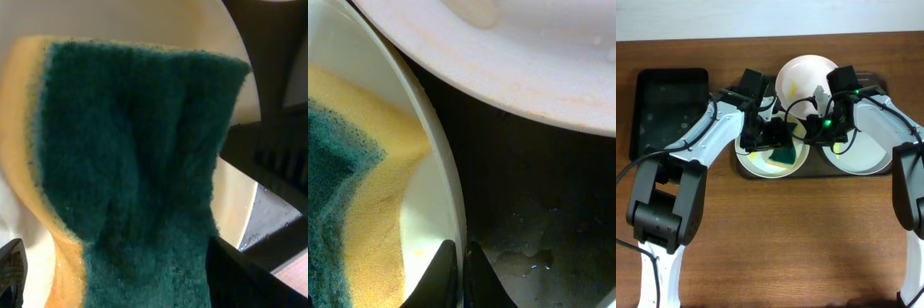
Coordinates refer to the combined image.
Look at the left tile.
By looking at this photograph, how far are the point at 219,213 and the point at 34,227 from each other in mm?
86

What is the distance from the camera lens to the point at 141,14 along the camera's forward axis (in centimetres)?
9.4

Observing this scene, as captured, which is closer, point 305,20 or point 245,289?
point 245,289

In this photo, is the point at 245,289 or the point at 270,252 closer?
the point at 245,289

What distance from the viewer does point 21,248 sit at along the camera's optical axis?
86 millimetres

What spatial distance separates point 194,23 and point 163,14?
0.039 feet

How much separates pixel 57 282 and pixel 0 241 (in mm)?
29

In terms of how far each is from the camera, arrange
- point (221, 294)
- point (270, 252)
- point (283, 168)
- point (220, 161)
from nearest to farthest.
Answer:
point (221, 294)
point (283, 168)
point (220, 161)
point (270, 252)

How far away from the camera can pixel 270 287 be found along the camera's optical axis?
2.56 inches

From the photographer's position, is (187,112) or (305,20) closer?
(187,112)

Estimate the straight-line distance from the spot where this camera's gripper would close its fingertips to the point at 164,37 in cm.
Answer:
7.7

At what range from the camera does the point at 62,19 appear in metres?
0.083

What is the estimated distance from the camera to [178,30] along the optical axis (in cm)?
10.0

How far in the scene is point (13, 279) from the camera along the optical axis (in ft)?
0.258

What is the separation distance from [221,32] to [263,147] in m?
0.047

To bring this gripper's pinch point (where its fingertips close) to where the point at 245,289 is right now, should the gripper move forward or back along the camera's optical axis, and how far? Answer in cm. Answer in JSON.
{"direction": "back", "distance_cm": 2.4}

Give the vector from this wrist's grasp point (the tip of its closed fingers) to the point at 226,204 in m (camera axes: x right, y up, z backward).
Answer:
(0.048, 0.010, -0.045)

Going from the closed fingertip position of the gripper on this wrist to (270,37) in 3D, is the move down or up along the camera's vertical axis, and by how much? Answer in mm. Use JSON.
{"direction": "up", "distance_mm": 89}

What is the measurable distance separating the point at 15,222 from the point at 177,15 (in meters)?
0.094

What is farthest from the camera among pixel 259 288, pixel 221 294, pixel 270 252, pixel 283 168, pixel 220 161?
pixel 270 252

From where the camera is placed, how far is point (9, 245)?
80 millimetres

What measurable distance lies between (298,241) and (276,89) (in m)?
0.117

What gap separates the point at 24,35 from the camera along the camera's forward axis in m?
0.080

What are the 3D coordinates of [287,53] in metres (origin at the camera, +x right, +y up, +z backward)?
(0.067, 0.051, -0.150)

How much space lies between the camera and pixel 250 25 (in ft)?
0.426

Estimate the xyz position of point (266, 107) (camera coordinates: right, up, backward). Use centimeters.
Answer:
(5.8, 2.4, -15.3)

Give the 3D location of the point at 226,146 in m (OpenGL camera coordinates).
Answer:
(0.031, 0.003, -0.127)
